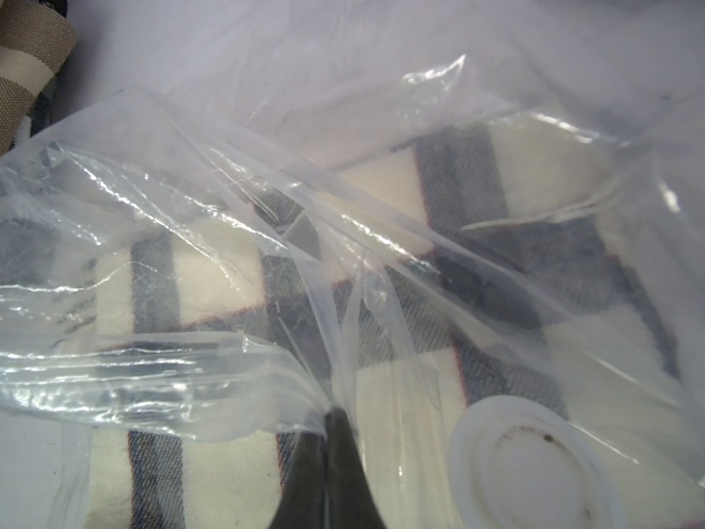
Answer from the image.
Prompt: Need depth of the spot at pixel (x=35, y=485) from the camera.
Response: 24.9 centimeters

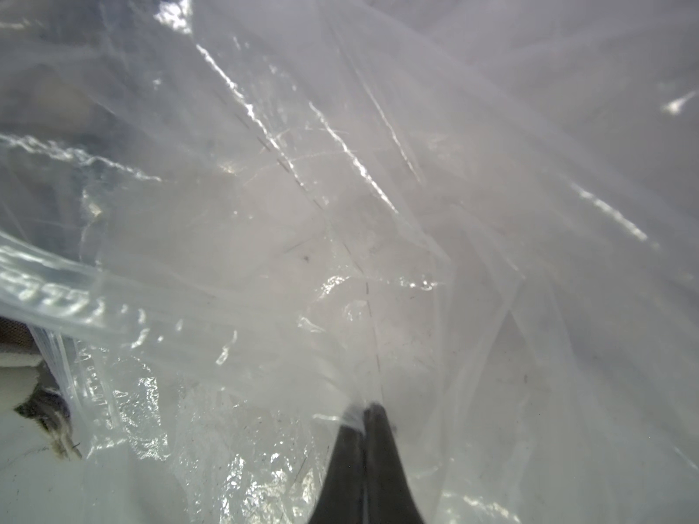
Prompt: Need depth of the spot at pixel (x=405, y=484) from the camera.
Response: 6.6 centimeters

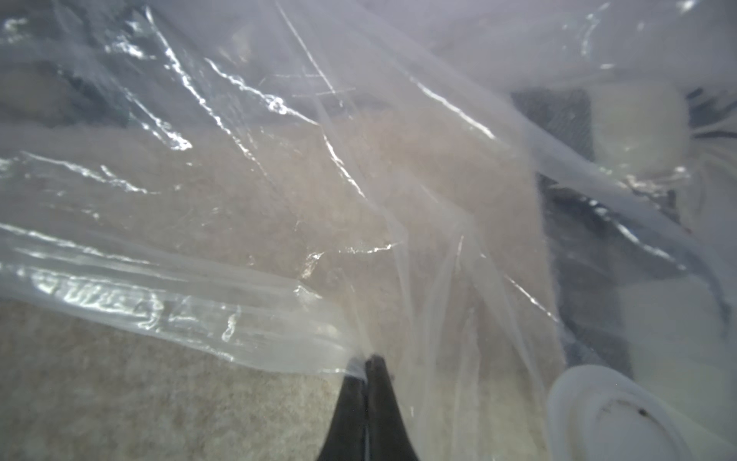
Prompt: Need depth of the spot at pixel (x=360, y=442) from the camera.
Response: 6.2 centimeters

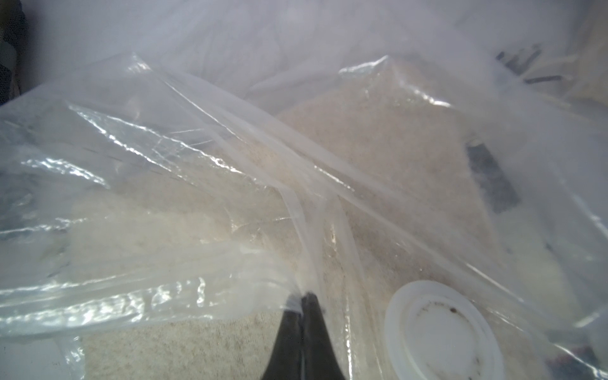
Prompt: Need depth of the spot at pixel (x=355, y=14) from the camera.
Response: 21.2 centimeters

